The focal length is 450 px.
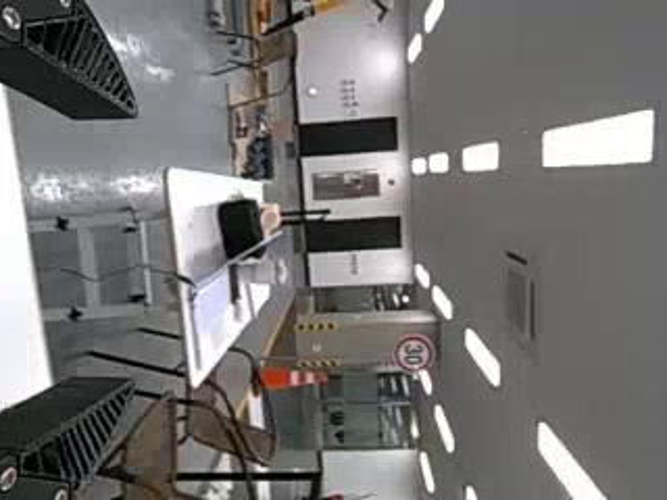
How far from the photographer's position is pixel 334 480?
35.010 feet

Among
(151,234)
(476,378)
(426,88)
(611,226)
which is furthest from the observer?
(426,88)

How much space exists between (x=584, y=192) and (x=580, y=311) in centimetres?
84.6

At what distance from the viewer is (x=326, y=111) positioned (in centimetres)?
1008.1

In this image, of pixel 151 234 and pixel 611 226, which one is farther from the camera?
pixel 611 226

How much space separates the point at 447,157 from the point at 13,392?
713.5 cm

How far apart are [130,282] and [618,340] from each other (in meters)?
2.891

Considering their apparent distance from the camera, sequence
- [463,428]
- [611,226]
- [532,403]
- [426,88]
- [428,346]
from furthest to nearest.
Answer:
1. [426,88]
2. [463,428]
3. [428,346]
4. [532,403]
5. [611,226]

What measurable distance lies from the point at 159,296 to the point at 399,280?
814.9cm

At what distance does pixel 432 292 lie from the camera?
8.746 m

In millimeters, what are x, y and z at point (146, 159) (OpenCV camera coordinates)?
(-1109, -540, 2601)

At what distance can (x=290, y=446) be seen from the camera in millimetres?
8692

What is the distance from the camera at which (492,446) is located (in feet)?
17.979

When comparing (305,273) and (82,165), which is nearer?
(82,165)

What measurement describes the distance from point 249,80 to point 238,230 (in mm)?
4473

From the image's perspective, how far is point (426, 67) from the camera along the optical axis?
8.333 meters

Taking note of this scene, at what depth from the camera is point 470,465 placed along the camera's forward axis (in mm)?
6570

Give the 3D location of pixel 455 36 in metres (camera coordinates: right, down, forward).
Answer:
(1.662, -2.941, 6.278)

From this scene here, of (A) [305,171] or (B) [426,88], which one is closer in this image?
(B) [426,88]

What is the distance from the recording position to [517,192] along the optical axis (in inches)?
172.88

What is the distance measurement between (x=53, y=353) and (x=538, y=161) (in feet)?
12.315

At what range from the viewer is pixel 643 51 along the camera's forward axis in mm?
2534

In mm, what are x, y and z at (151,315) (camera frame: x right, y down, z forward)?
(-1043, 375, 2509)
